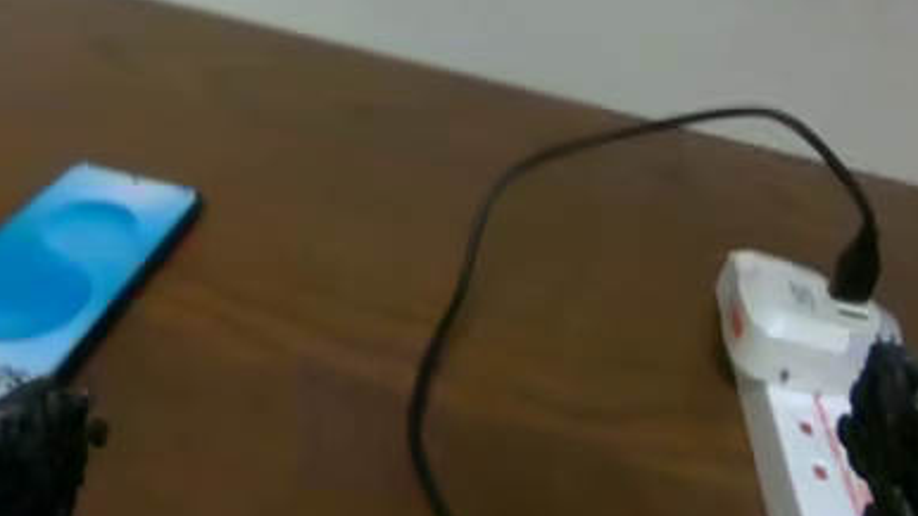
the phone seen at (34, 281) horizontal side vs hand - Left.
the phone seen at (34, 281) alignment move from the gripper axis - Left by 181 mm; down by 120 mm.
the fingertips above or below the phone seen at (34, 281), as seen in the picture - Below.
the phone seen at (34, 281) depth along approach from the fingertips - 210 mm.
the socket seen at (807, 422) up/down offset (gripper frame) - Down by 165 mm.
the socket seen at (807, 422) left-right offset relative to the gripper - Right by 152 mm.
